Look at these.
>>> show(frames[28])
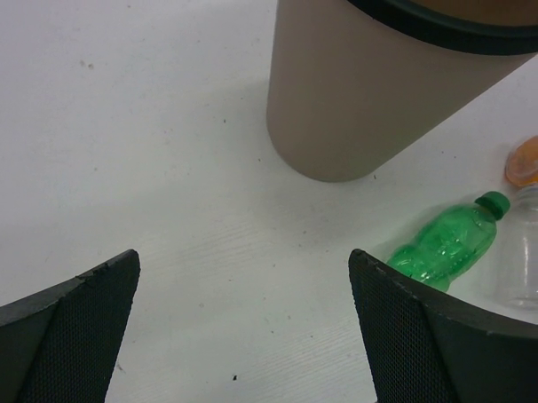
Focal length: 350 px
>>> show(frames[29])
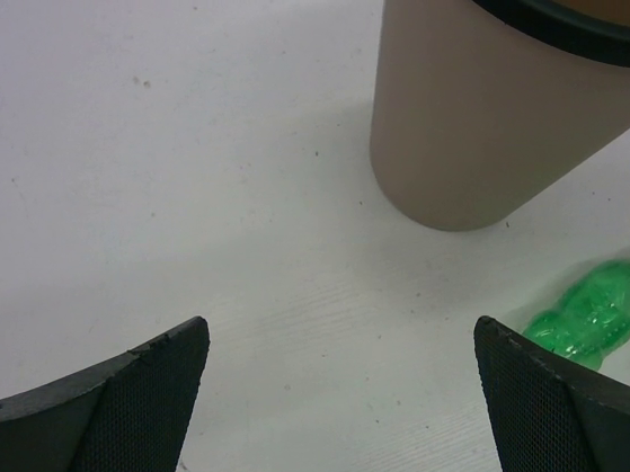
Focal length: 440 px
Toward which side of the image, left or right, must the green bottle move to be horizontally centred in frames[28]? Left
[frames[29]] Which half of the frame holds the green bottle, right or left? Right
